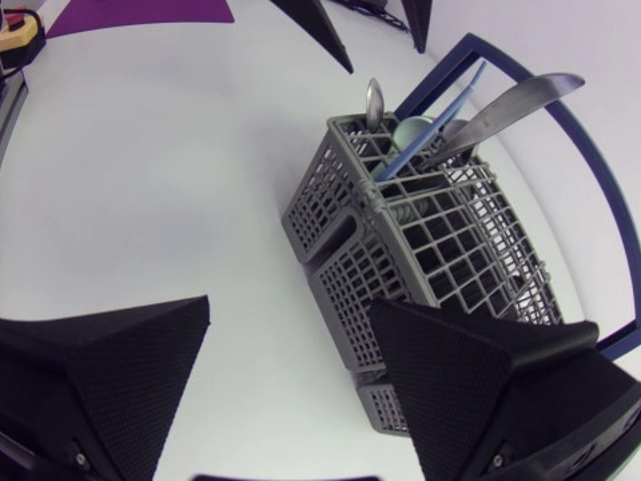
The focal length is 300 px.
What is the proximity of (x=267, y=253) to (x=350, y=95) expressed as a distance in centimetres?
29.7

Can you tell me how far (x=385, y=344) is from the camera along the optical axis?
9.6 centimetres

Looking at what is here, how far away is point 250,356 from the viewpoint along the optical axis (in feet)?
0.689

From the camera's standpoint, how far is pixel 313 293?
0.823ft

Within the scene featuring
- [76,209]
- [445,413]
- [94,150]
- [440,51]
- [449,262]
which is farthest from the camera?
[440,51]

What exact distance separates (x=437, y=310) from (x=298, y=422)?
0.579 ft

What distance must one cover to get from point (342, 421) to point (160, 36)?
536 millimetres

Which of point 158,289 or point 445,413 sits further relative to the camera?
point 158,289

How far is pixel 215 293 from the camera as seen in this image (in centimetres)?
22.1

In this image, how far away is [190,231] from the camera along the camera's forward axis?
9.20 inches

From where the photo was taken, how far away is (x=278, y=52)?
410 mm

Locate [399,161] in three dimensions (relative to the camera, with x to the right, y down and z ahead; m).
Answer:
(0.044, -0.043, 0.159)

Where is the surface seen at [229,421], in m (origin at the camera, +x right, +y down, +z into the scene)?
(-0.062, 0.130, 0.182)

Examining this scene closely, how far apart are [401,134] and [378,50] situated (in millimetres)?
522

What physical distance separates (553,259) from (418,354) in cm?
59.1

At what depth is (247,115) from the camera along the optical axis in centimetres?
31.9

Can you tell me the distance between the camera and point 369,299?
195 mm

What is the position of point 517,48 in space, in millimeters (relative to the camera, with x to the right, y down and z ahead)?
(472, -429, 487)

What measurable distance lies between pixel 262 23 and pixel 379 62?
24.4 cm

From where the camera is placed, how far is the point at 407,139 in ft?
0.603

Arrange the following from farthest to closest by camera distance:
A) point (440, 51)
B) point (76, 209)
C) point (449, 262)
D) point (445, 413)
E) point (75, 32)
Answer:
point (440, 51)
point (75, 32)
point (76, 209)
point (449, 262)
point (445, 413)

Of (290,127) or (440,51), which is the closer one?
(290,127)

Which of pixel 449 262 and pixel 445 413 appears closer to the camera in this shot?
pixel 445 413
